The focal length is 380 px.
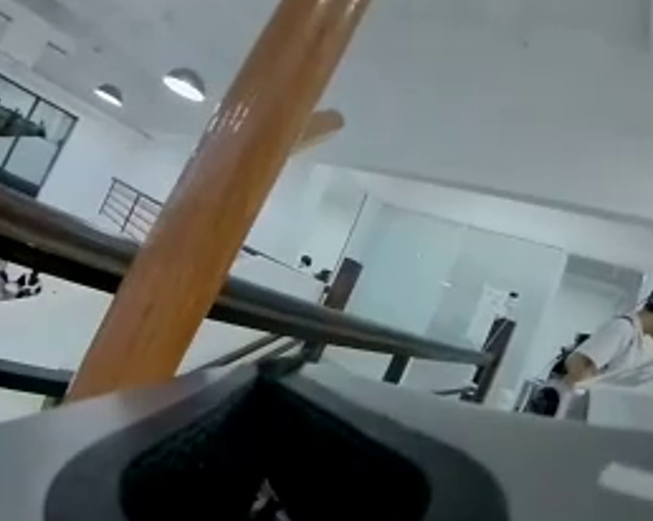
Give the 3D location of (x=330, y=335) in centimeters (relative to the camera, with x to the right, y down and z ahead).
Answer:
(1.0, 16.5, 85.7)

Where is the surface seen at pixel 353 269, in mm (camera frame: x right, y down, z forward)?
(247, 85, 3581)

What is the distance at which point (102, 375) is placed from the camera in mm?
112

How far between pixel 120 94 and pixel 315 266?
13.475ft

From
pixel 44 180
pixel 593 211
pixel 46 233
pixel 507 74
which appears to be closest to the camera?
pixel 46 233

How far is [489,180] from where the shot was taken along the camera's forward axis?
287.1cm

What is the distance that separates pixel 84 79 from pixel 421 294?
19.734 ft

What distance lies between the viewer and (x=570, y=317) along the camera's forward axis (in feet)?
13.911

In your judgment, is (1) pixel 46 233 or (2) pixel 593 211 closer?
(1) pixel 46 233

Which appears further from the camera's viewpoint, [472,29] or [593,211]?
[472,29]

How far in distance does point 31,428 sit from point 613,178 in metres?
3.176

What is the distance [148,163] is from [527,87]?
5503mm

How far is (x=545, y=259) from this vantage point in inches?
165.48

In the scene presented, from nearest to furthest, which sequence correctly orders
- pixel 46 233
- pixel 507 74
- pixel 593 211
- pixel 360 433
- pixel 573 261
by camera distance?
pixel 360 433 → pixel 46 233 → pixel 593 211 → pixel 507 74 → pixel 573 261

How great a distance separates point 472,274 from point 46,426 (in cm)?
488.5

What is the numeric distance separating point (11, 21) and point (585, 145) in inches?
266.21

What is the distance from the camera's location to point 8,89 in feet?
14.363

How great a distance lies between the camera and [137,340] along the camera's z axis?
113 mm

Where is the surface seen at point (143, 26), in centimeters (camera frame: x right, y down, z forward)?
(-240.6, -307.9, 405.6)

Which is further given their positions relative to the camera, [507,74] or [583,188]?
[507,74]

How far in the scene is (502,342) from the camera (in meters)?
2.639

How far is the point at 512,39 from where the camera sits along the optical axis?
9.408 feet

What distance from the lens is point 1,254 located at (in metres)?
0.349
